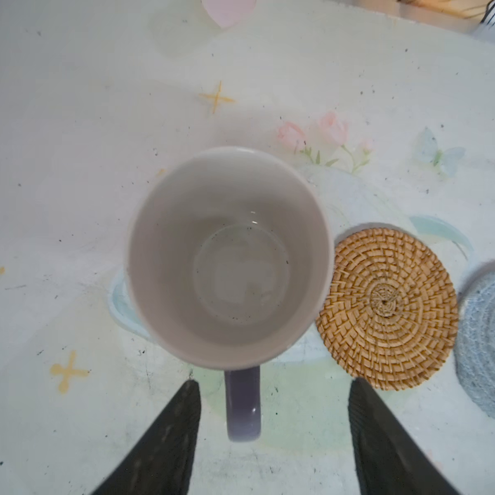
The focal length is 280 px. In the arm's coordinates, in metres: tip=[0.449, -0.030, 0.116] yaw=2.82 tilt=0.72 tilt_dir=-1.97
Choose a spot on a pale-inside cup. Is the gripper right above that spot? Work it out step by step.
Pale-inside cup: at (224, 318)
Going straight down, the gripper lands at: (264, 356)
Offset right in the image ≈ -0.027 m
Offset up in the image ≈ 0.025 m
Image right, in the arm's axes = (cos(yaw), sin(yaw)) = (cos(2.82), sin(2.82)) = (-0.949, 0.316)
Image up, in the arm's axes = (-sin(yaw), cos(yaw)) = (-0.316, -0.949)
Move = offset right × image right + offset up × image up = -0.027 × (-0.949, 0.316) + 0.025 × (-0.316, -0.949) = (0.018, -0.032) m
New position = tip + move = (0.449, -0.030) + (0.018, -0.032) = (0.467, -0.062) m
Length of the move = √(0.018² + (-0.032)²) = 0.037 m
Lined up (within 0.02 m)? 0.037 ≥ 0.02, so no
